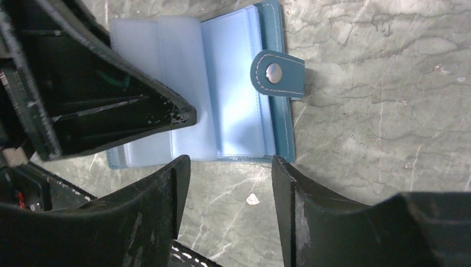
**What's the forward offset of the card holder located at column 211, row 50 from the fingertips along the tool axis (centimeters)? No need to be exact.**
7 centimeters in the pointing direction.

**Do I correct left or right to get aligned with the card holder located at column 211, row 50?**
Left.

